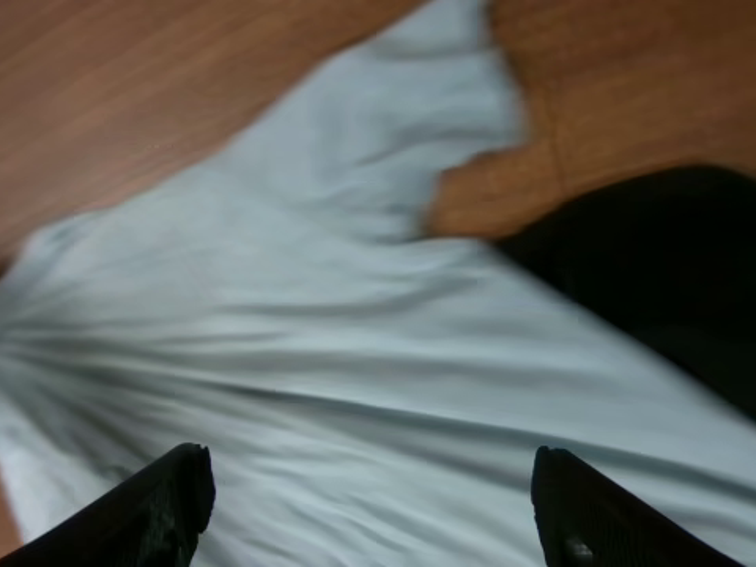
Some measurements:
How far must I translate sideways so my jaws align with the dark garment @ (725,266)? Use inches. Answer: From here, 7.9 in to the right.
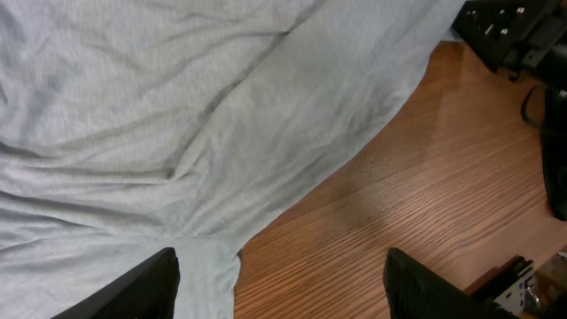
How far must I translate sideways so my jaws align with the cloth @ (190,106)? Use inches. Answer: From here, 3.1 in to the left.
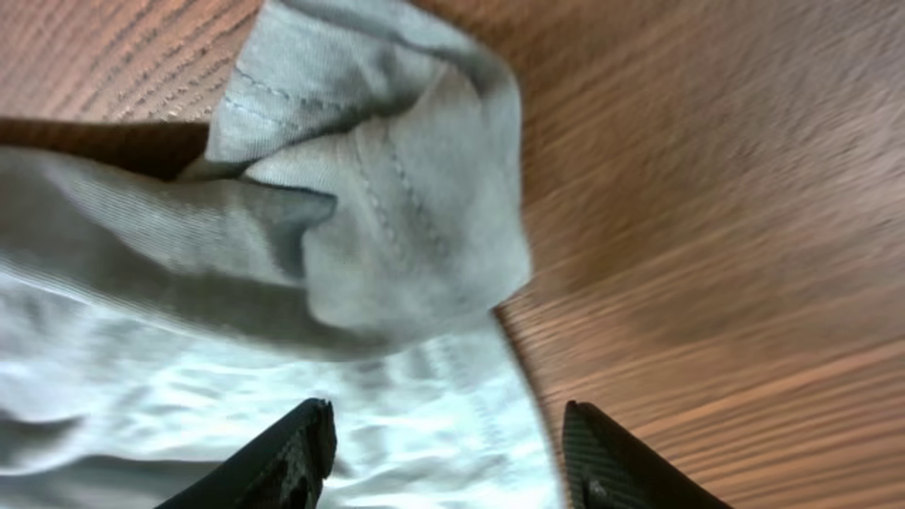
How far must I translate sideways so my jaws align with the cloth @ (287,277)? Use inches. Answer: From here, 1.3 in to the left.
